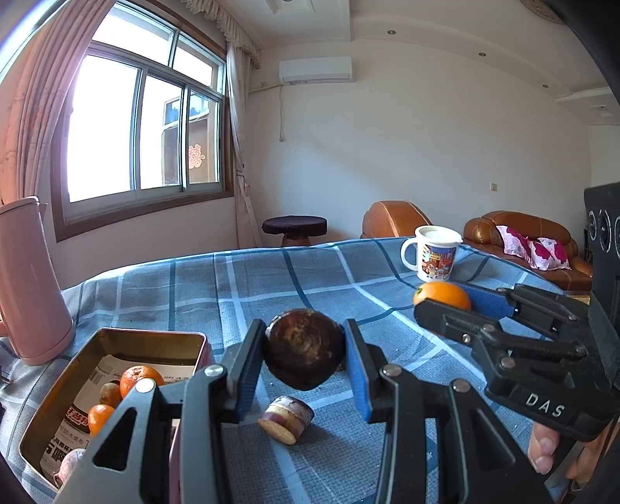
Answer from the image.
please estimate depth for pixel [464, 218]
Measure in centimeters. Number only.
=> 219
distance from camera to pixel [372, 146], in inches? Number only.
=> 85
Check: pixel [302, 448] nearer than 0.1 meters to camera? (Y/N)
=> N.
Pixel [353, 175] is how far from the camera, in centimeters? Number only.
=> 230
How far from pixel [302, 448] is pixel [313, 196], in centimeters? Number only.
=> 247
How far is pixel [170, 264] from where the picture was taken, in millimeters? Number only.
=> 371
